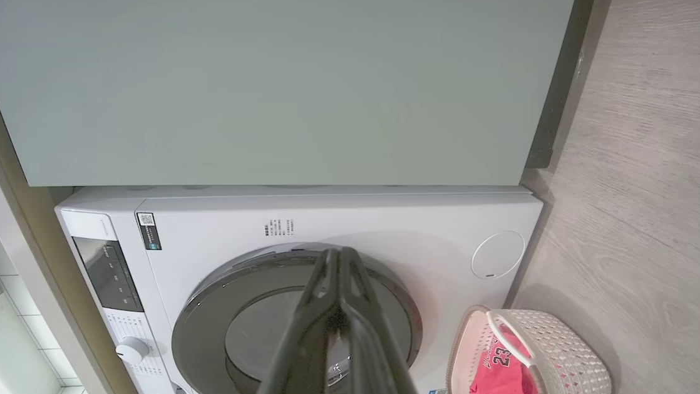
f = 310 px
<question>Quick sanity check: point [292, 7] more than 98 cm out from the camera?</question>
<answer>Nope</answer>
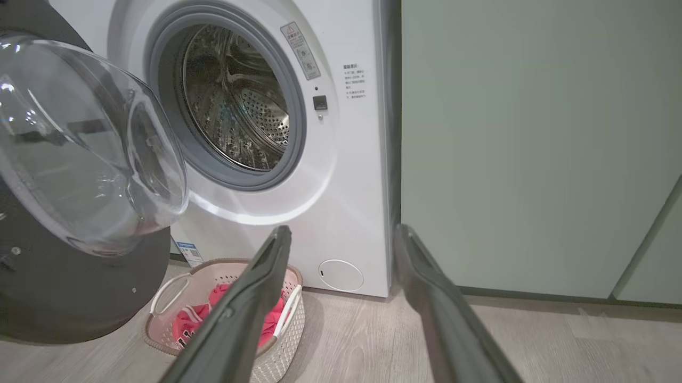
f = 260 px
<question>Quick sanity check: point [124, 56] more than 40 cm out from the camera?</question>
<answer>Yep</answer>
